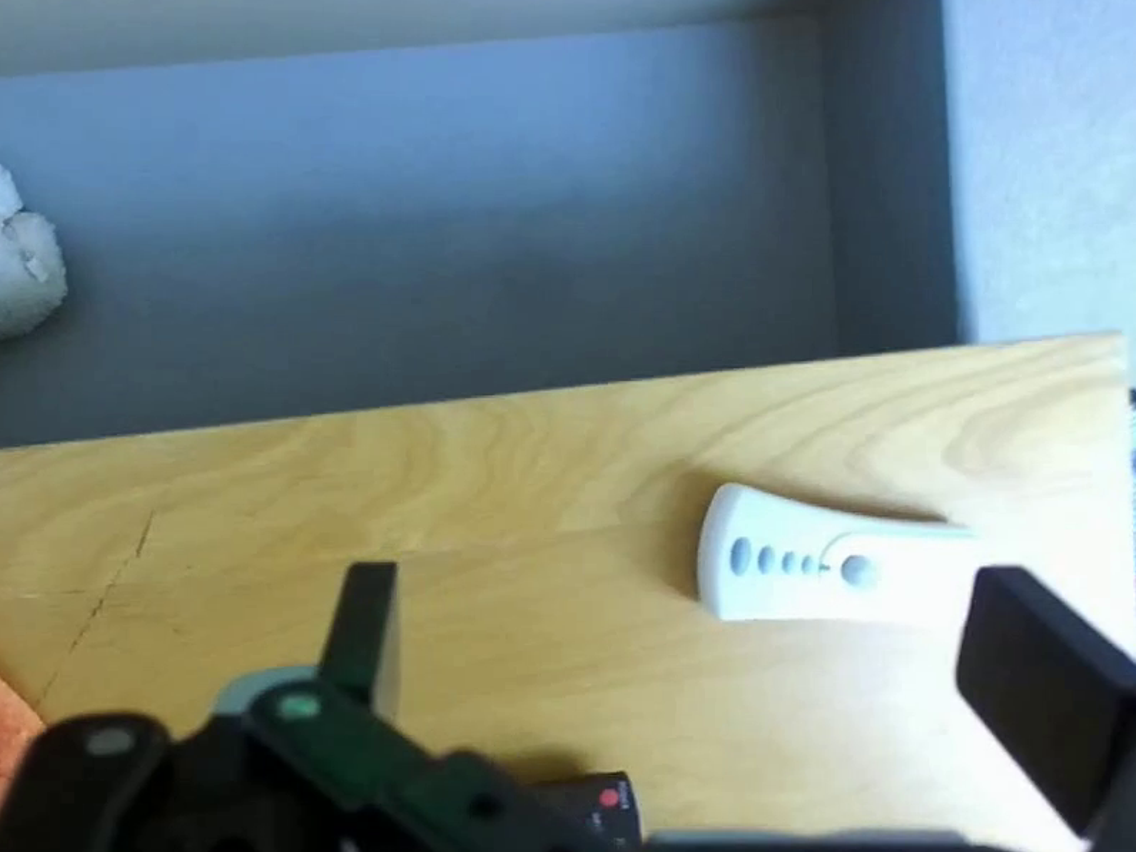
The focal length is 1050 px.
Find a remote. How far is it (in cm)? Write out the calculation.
Location: (804, 561)
Opposite edges: (827, 619), (847, 512)
Size in the image = sqrt((847 - 827)**2 + (619 - 512)**2) = 109 px
Actual size ~ 5.0 cm
Depth = focal length * actual size / size in the image = 1050 * 5.0 / 109 = 48.2 cm
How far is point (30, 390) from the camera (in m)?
0.730
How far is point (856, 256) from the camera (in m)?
0.705
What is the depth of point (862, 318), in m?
0.709
